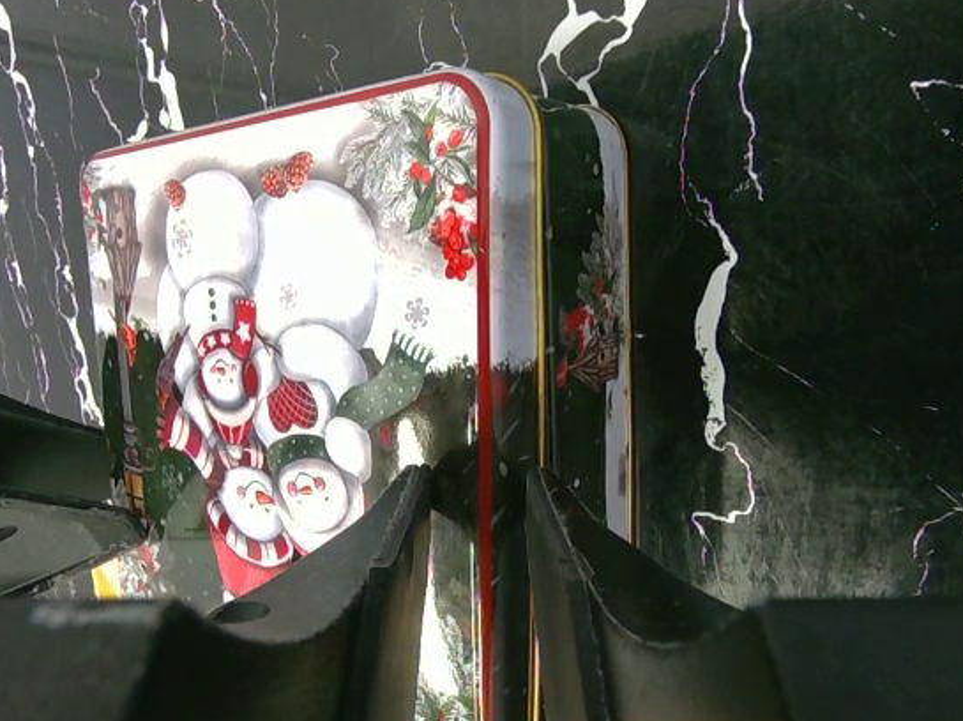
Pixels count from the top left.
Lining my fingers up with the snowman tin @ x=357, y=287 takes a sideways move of 26 mm left.
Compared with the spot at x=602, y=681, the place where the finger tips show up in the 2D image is higher.
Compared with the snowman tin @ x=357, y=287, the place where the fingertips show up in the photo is lower.
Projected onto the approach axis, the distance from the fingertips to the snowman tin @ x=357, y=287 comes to 37 mm.
